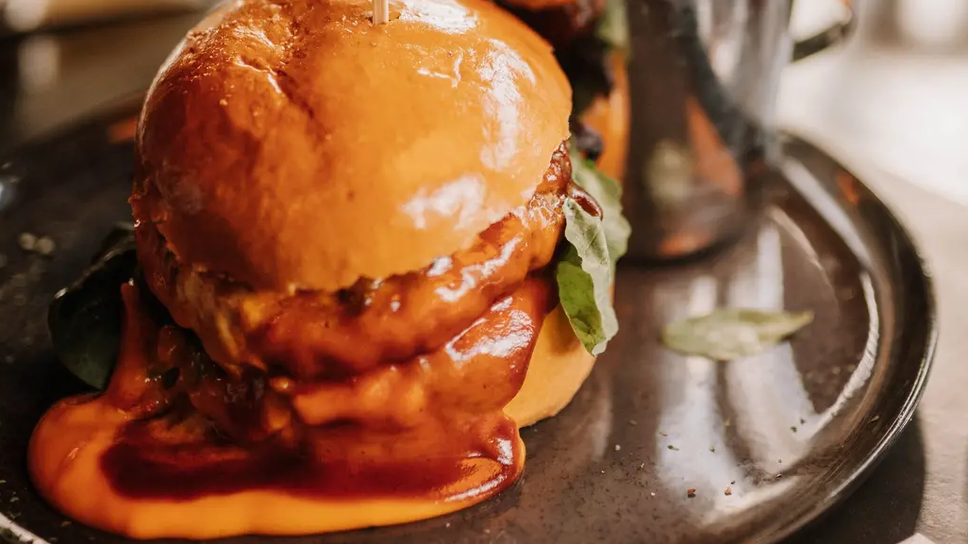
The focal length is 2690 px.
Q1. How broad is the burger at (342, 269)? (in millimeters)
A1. 111 mm.

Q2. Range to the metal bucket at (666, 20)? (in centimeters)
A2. 65.8 cm.

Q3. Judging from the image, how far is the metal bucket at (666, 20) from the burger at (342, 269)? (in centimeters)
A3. 11.8 cm.

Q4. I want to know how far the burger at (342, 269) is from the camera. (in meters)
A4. 0.581 m.

